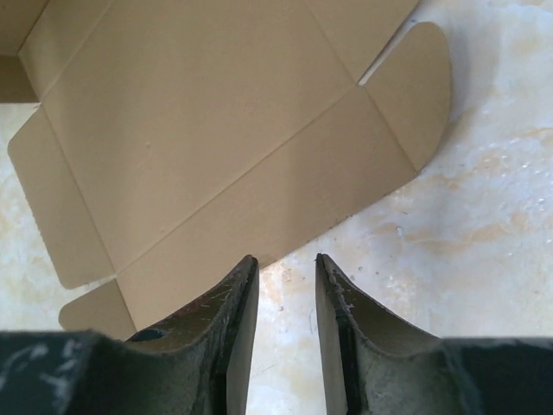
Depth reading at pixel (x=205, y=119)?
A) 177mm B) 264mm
B
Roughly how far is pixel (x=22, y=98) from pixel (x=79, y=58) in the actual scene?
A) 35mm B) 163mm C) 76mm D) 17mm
C
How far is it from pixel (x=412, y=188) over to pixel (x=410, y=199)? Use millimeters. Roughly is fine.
6mm
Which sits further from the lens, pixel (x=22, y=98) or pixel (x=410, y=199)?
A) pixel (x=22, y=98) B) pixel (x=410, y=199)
A
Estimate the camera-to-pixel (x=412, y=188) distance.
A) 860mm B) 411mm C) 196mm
C
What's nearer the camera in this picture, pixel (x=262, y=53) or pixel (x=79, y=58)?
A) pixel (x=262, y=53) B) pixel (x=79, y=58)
A
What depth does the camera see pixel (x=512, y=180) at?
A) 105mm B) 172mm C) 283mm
B
